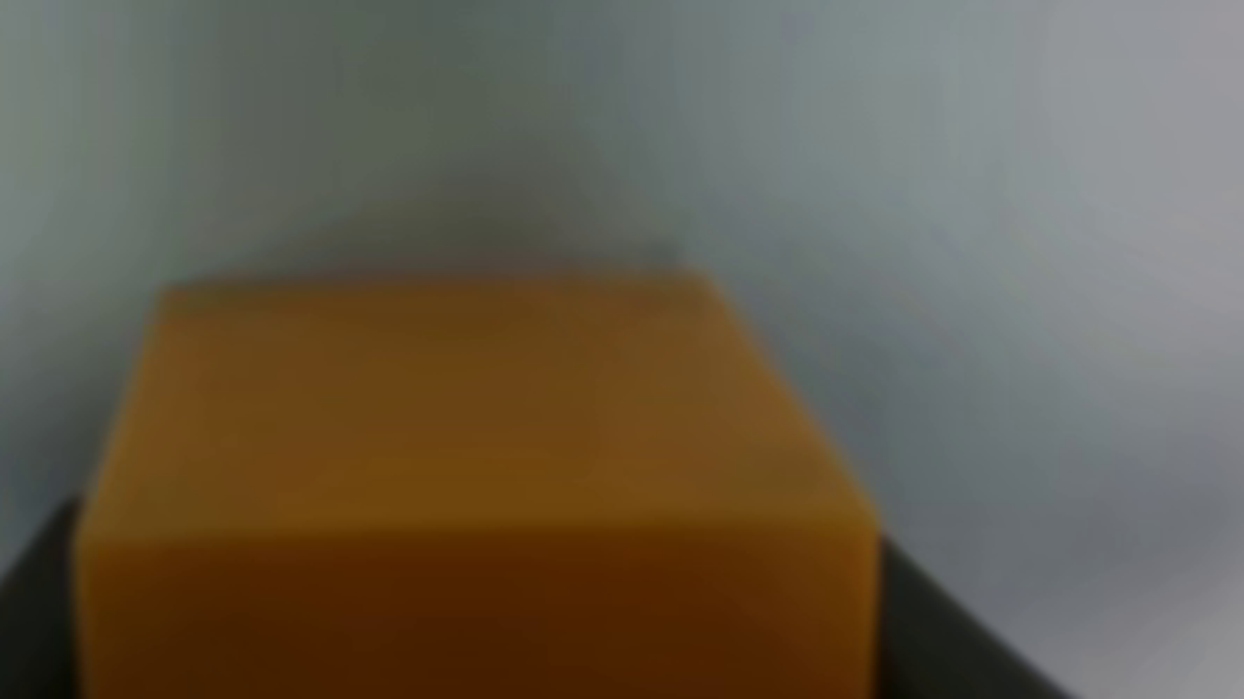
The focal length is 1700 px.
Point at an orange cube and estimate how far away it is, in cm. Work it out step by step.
Pixel: (443, 549)
Edge pixels: (79, 546), (876, 546)
Apparent span = 876 - 79 = 797 px
Physical span: about 4.6 cm
Depth = focal length * physical span / apparent span = 1700 * 4.6 / 797 = 9.8 cm
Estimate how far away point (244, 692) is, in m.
0.10
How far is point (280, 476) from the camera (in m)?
0.10
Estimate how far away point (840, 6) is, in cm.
12.9
